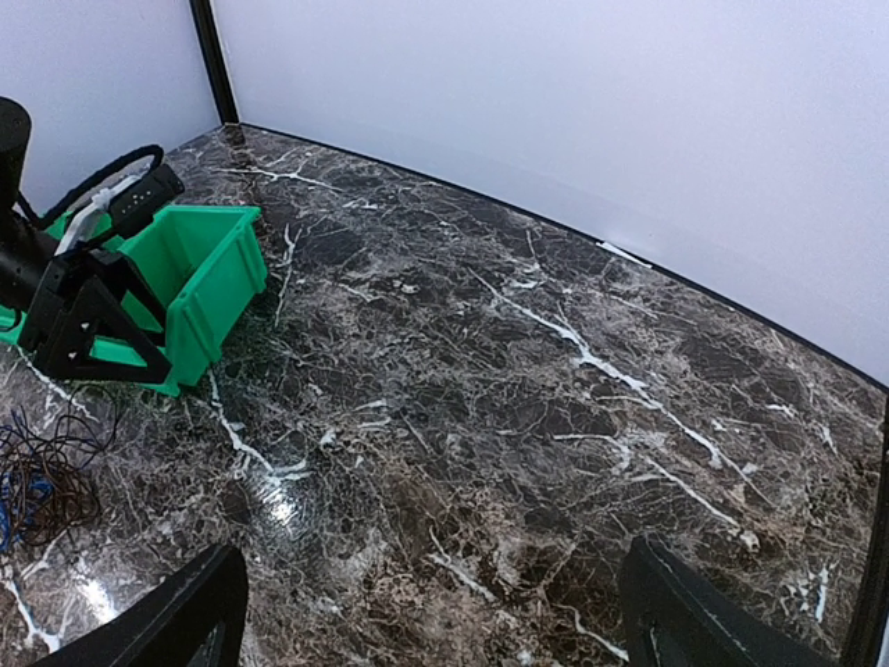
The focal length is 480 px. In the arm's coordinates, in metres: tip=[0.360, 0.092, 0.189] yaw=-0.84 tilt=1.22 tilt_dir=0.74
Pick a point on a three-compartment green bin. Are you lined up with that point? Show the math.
Three-compartment green bin: at (224, 256)
Going straight down, the gripper lands at: (444, 656)
Error right in the picture ≈ -0.167 m
Error up in the picture ≈ 0.259 m
Picture right, in the arm's axes = (cos(yaw), sin(yaw)) = (cos(-0.84), sin(-0.84)) = (0.667, -0.745)
Picture up, in the arm's axes = (-sin(yaw), cos(yaw)) = (0.745, 0.667)
Move = error right × picture right + error up × picture up = -0.167 × (0.667, -0.745) + 0.259 × (0.745, 0.667) = (0.082, 0.297) m
Goal = tip + move = (0.360, 0.092) + (0.082, 0.297) = (0.442, 0.389) m
Length of the move = √(0.082² + 0.297²) = 0.308 m
Lined up (within 0.02 m)? 0.308 ≥ 0.02, so no
